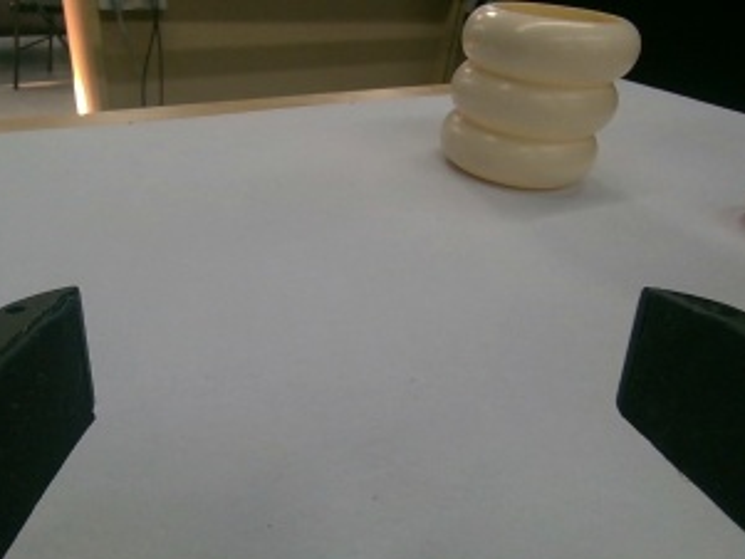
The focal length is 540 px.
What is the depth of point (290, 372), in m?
0.200
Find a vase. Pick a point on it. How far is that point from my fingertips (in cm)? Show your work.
Where the fingertips would meet: at (344, 306), depth ≈ 11.2 cm
Vase: at (550, 53), depth ≈ 30.0 cm
Ahead = object depth - fingertip depth = 30.0 - 11.2 = 18.8 cm
Right of the fingertips ≈ 13.3 cm
Down from the fingertips ≈ -13.9 cm
Straight-line distance = √(ahead² + right² + down²) = √(18.8² + 13.3² + (-13.9)²) = 26.9 cm
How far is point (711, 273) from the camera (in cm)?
28.1
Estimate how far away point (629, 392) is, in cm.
9.3
